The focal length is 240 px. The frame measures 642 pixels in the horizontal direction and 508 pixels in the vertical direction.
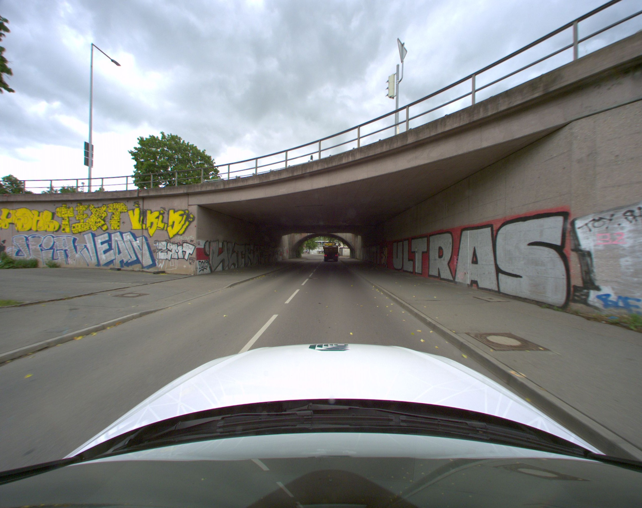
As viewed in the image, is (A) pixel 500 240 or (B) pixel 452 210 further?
(B) pixel 452 210

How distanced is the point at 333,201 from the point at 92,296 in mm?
11384

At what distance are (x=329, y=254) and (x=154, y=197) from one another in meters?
29.3

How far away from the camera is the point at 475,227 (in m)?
9.26

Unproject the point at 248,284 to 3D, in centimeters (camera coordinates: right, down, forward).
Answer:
(-400, 165, 1247)

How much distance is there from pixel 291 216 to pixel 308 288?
11139 mm

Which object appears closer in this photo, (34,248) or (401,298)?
(401,298)

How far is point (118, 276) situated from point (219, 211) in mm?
7318

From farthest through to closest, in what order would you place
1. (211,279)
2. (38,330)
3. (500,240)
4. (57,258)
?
(57,258)
(211,279)
(500,240)
(38,330)

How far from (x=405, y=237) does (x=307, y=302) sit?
1237 cm

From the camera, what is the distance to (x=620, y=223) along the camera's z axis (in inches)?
199

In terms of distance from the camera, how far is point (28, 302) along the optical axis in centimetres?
667

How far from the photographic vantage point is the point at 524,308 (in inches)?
243

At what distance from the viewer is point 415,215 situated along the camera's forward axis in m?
15.9

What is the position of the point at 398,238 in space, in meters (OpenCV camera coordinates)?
(5.95, -1.11, 19.69)

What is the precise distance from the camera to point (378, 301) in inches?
306

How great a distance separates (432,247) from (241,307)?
33.9 ft

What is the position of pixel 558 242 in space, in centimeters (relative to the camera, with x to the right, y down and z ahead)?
(576, -24, 593)

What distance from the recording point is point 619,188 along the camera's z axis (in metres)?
5.06

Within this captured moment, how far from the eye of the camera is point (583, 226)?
548 cm

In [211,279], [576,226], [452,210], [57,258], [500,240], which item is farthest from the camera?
[57,258]

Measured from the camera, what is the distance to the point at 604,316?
5007 millimetres

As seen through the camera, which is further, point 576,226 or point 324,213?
point 324,213
